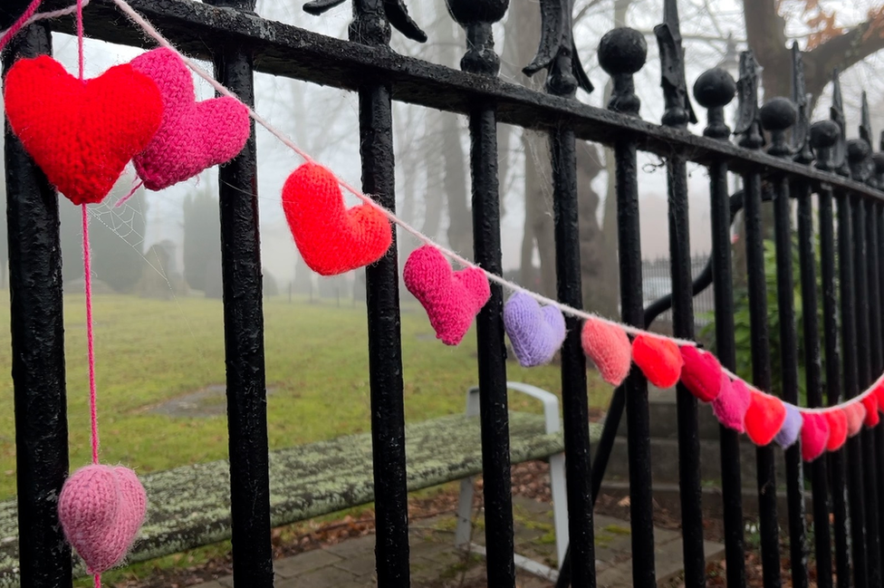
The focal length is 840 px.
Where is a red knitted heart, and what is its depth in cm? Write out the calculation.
Position in the image: (331, 224)
Edge pixels: (287, 179), (372, 263)
Span in pixels = sqrt((372 - 287)**2 + (263 - 179)**2) = 120 px
True span ~ 8.3 cm
Distance from the camera = focal length * true span / span in pixels = 840 * 8.3 / 120 = 58.1 cm
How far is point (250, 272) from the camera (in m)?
0.592
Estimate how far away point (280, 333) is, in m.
1.542
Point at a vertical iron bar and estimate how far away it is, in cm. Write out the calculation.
Position in the image: (488, 317)
Edge pixels: (479, 23), (502, 584)
Span in pixels = sqrt((502 - 479)**2 + (584 - 23)**2) = 561 px
True span ~ 48.0 cm
Distance from the camera = focal length * true span / span in pixels = 840 * 48.0 / 561 = 71.9 cm
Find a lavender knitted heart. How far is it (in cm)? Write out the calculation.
Position in the image: (533, 330)
Edge pixels: (515, 293), (548, 362)
Span in pixels = sqrt((548 - 515)**2 + (362 - 293)**2) = 76 px
True span ~ 6.5 cm
Distance from the camera = focal length * true span / span in pixels = 840 * 6.5 / 76 = 71.8 cm
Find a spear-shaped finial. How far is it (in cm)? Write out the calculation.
Position in the image: (802, 108)
Edge pixels: (796, 42), (803, 162)
Span in pixels = sqrt((803 - 796)**2 + (162 - 42)**2) = 120 px
True span ~ 16.3 cm
Distance from the camera = focal length * true span / span in pixels = 840 * 16.3 / 120 = 114.1 cm
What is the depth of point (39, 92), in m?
0.491
